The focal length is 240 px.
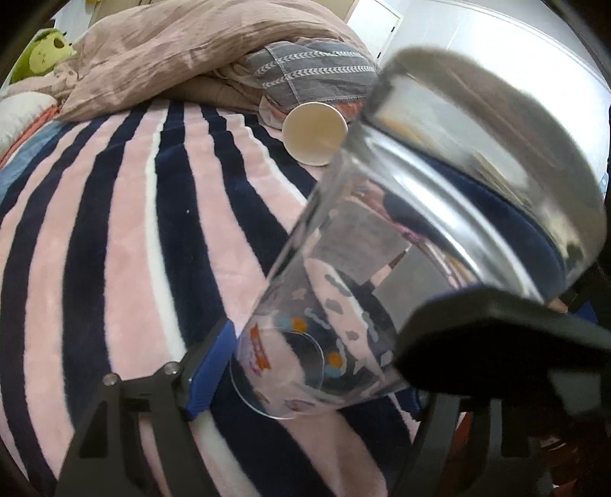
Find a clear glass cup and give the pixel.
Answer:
(343, 325)

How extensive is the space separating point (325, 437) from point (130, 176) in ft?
0.81

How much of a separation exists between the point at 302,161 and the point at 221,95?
29.9 centimetres

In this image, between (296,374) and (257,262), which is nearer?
(296,374)

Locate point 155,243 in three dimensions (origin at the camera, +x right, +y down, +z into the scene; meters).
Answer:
(-0.097, -0.010, 0.131)

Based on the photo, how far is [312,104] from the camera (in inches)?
9.26

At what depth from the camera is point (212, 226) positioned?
0.16m

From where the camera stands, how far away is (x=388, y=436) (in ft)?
0.35

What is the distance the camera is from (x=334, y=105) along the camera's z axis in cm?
34.9

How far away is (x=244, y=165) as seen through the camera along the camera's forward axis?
0.777 ft

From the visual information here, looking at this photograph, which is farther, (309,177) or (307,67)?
(307,67)

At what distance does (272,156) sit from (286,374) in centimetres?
25.9

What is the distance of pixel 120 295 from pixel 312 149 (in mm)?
256

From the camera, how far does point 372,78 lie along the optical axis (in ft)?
1.15

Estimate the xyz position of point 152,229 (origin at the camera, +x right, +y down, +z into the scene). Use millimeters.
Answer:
(-104, -20, 136)

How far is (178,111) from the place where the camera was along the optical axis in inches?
12.84

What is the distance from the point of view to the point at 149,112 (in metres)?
0.29
